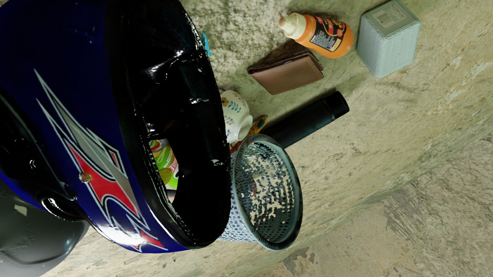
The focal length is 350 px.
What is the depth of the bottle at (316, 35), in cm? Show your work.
Opposite edges: (278, 24), (353, 42)
Real span across the line of sight ≈ 13.4 cm
Span in the image = √((353 - 278)² + (42 - 24)²) = 77 px
Distance from the camera = focal length · real span / span in the image = 350 · 13.4 / 77 = 60.9 cm
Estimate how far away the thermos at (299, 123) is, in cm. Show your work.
Opposite edges: (273, 138), (344, 99)
Real span across the line of sight ≈ 20.6 cm
Span in the image = √((344 - 273)² + (138 - 99)²) = 81 px
Distance from the camera = focal length · real span / span in the image = 350 · 20.6 / 81 = 89.0 cm
